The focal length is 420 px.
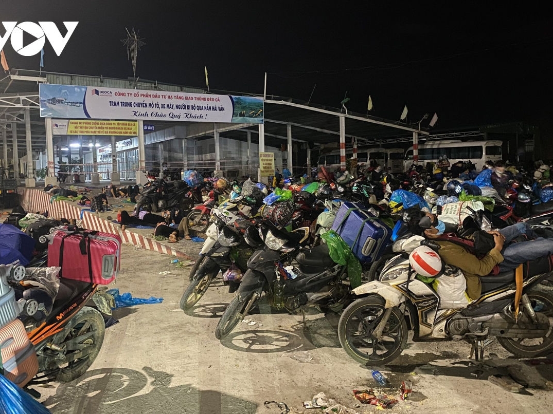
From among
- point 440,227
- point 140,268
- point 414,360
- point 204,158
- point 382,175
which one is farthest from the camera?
point 204,158

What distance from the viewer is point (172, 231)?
385 inches

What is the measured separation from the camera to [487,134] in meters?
28.9

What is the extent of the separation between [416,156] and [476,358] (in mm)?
25852

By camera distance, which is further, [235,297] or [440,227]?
[440,227]

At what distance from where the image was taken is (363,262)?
4.78 meters

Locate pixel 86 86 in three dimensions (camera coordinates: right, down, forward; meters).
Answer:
(-8.14, -5.16, 17.90)

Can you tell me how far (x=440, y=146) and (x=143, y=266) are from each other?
2420 centimetres

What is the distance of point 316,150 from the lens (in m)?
36.8

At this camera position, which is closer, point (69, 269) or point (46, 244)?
point (69, 269)

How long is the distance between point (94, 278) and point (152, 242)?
5578 millimetres

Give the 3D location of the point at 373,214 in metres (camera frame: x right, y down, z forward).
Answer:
(1.19, 0.10, 5.24)

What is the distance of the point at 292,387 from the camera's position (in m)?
3.36

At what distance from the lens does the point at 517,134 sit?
30984 millimetres

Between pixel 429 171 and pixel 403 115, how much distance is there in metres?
9.54

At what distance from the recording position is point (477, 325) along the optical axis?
3597 millimetres

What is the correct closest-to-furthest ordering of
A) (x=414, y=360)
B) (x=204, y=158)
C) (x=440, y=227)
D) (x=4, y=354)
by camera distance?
(x=4, y=354)
(x=414, y=360)
(x=440, y=227)
(x=204, y=158)

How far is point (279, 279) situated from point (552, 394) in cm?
237

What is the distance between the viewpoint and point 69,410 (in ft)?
9.95

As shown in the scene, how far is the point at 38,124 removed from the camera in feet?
101

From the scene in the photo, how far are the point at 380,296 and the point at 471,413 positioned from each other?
3.41 feet

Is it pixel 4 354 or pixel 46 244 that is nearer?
pixel 4 354

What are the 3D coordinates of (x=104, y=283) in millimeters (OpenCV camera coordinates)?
(-1363, 604, 3316)
